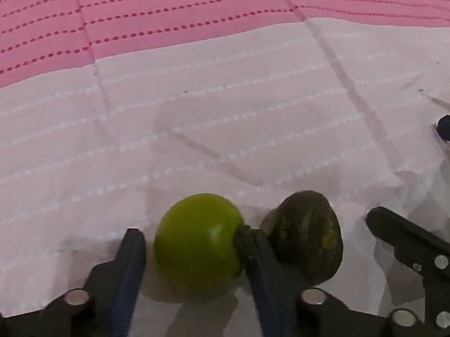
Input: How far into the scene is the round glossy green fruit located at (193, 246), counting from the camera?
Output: 10.2 cm.
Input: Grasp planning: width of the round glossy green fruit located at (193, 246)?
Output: 2.8 cm.
